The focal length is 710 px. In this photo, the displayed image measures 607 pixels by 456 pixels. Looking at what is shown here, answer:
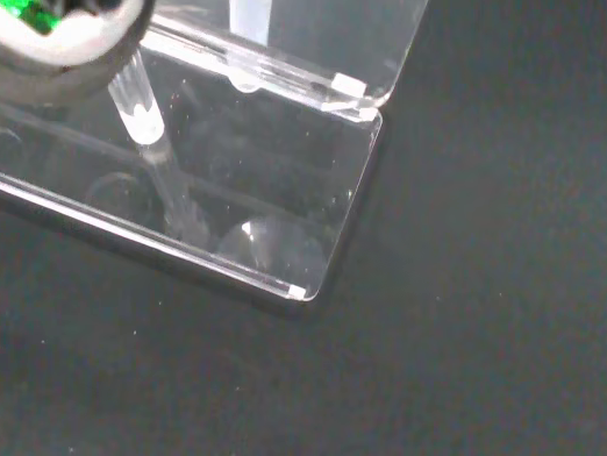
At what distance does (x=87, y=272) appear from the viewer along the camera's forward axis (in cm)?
30.5

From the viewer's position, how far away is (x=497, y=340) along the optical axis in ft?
0.995

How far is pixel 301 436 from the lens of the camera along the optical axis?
0.290 metres

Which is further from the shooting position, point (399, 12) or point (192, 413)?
point (192, 413)

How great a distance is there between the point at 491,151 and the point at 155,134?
15.3cm

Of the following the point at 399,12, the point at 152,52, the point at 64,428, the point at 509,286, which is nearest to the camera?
the point at 399,12

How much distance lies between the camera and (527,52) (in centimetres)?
34.1

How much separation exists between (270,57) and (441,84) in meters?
0.210

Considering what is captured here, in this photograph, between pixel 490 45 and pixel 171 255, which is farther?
pixel 490 45

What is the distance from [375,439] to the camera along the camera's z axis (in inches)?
11.44

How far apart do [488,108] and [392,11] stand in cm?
20.2

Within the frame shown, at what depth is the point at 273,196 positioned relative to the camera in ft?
1.036

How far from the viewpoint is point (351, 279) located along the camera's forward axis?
1.011ft

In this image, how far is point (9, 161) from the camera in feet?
1.041

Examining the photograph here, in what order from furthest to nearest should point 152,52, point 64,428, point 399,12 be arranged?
point 152,52 > point 64,428 > point 399,12

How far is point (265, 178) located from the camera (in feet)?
1.042

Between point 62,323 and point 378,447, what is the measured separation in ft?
0.461

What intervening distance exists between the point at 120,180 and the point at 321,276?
9.9 cm

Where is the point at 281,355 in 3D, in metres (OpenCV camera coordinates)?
(-0.009, 0.053, 0.298)

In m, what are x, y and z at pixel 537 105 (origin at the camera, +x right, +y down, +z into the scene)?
(0.109, -0.057, 0.334)

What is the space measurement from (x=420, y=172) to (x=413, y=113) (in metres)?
0.029

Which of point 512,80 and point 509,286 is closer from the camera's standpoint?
point 509,286

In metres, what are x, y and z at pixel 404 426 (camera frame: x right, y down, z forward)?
(0.041, 0.081, 0.292)
